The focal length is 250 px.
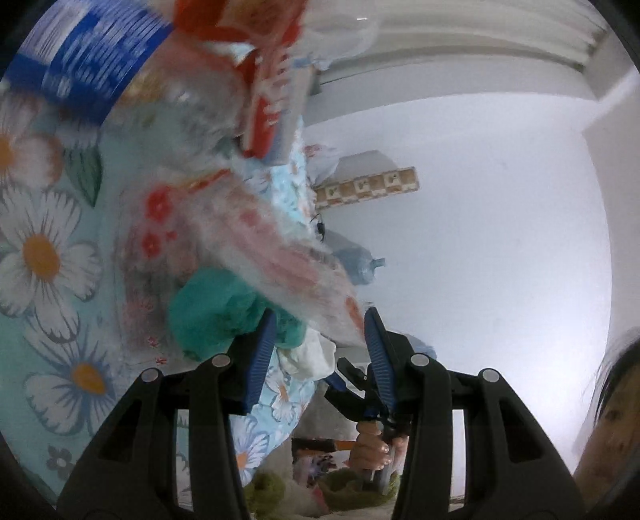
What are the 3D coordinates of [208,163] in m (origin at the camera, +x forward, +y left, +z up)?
(0.168, 0.089, 0.071)

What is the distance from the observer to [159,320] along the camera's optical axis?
0.368 ft

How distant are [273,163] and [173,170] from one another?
0.435 ft

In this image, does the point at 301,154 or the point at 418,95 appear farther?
the point at 418,95

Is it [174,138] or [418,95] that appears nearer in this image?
[174,138]

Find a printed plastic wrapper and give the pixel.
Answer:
[256, 248]

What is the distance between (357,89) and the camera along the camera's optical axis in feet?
3.793

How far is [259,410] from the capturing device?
0.550ft

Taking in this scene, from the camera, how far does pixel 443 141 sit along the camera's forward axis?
1533 millimetres

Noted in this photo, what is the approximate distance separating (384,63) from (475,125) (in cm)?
74.7

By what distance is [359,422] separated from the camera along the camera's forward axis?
285mm

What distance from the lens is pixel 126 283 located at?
96 millimetres

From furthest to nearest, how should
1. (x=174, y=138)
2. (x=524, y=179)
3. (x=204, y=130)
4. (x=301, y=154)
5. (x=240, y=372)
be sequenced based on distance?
(x=524, y=179)
(x=301, y=154)
(x=204, y=130)
(x=174, y=138)
(x=240, y=372)

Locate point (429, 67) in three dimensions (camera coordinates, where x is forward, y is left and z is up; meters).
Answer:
(1.009, -0.626, 1.088)

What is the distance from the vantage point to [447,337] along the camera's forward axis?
5.173ft

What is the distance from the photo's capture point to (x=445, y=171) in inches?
61.03

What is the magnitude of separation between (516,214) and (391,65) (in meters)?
1.339

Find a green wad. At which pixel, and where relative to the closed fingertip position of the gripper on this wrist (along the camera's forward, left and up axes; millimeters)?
[216, 308], offset (-16, 53, 7)

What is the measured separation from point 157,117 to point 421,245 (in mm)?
1716
